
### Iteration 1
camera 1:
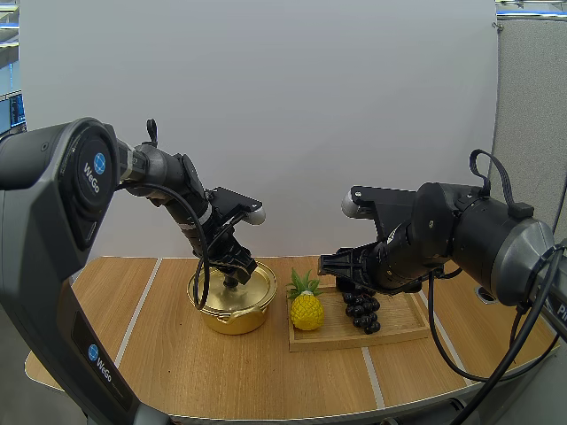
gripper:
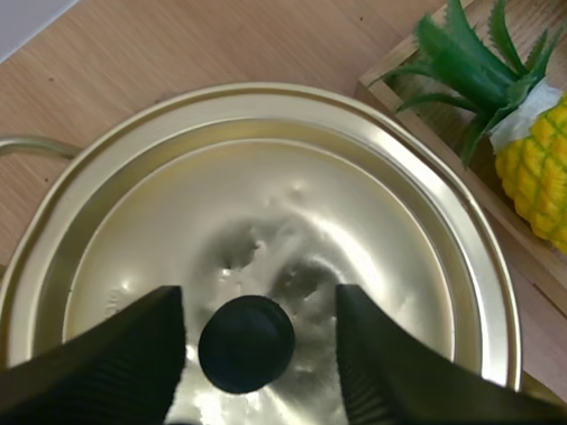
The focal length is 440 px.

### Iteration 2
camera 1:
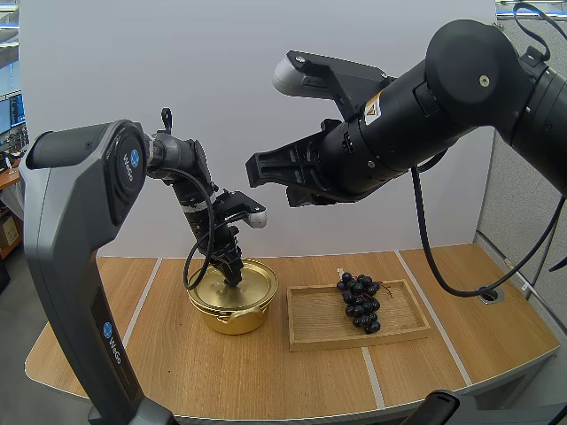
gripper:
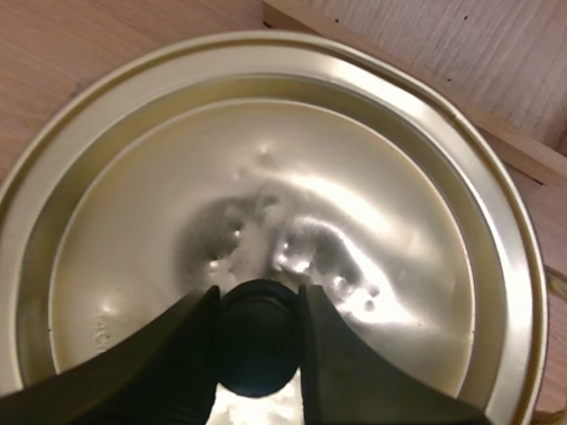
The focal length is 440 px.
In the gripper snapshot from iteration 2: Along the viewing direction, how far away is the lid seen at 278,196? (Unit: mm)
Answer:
~140 millimeters
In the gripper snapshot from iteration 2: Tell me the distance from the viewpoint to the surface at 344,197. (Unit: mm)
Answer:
~139 millimeters
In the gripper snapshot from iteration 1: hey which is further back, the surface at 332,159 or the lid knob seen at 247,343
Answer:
the surface at 332,159
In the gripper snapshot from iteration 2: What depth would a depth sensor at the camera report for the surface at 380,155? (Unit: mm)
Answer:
~137 millimeters
